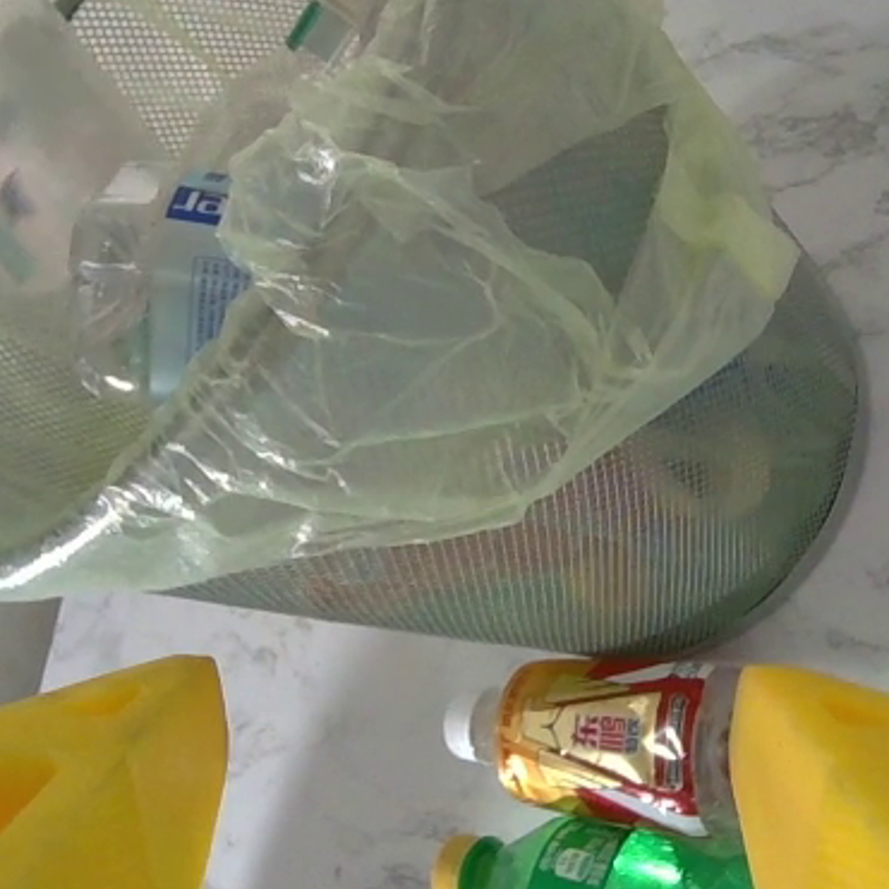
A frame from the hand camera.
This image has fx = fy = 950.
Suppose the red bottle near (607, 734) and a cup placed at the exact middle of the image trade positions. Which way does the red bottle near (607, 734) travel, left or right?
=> Left.
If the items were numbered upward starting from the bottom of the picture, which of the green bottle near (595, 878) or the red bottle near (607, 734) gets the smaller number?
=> The green bottle.
